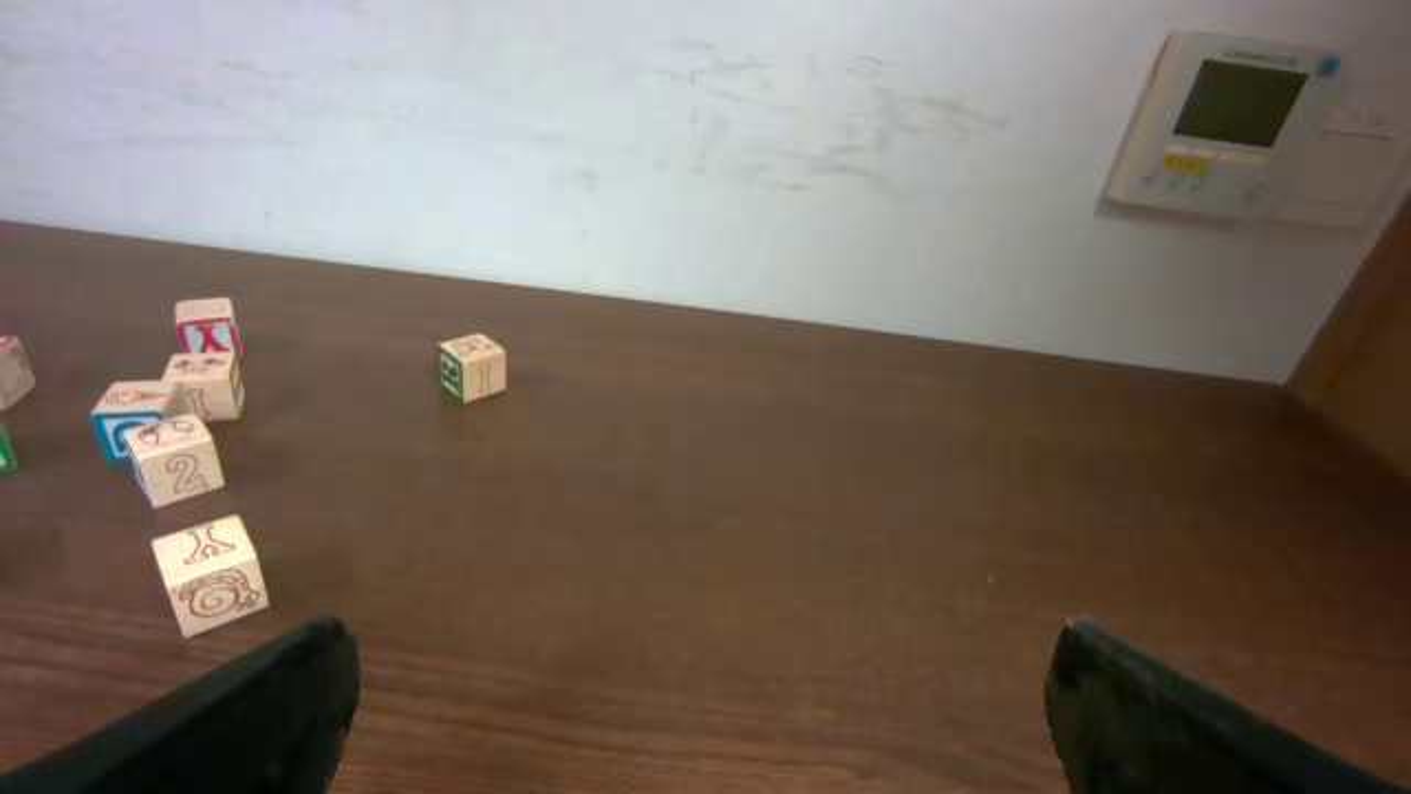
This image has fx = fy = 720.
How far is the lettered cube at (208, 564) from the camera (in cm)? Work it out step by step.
Real span ≈ 4.0 cm
Endpoints: (195, 527), (228, 621)
Span in pixels = √((228 − 195)² + (621 − 527)²) = 100 px
Distance from the camera = focal length × real span / span in pixels = 720 × 4.0 / 100 = 28.8 cm
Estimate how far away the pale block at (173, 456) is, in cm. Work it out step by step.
Real span ≈ 3.7 cm
Endpoints: (164, 422), (185, 496)
Span in pixels = √((185 − 164)² + (496 − 422)²) = 77 px
Distance from the camera = focal length × real span / span in pixels = 720 × 3.7 / 77 = 34.6 cm
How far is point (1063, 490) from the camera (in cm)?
45.5
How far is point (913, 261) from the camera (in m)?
0.609
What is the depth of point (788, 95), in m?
0.545
